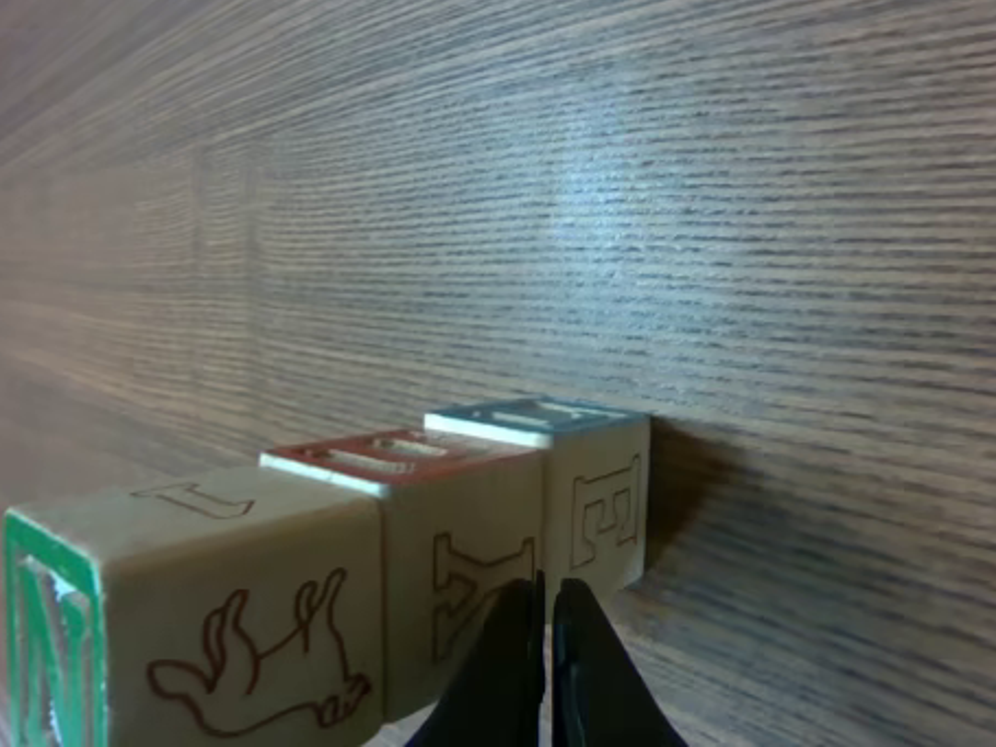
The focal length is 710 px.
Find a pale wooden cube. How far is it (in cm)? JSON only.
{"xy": [195, 583], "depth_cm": 6.5}
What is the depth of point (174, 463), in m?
0.261
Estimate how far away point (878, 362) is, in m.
0.107
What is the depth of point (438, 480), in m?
0.088
